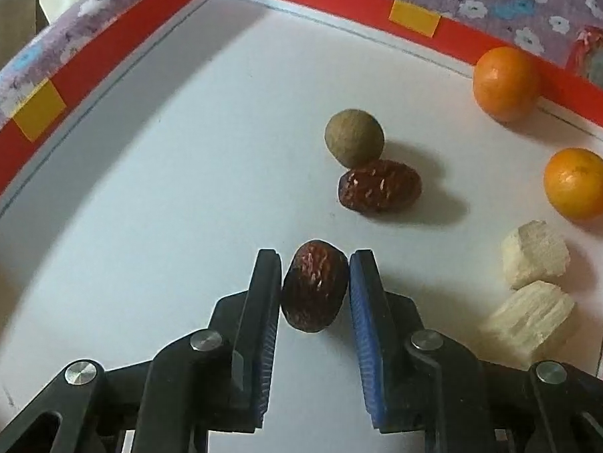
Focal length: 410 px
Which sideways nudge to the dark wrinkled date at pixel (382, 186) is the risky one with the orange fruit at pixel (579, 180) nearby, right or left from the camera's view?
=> right
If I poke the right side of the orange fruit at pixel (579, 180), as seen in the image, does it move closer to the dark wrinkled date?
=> yes
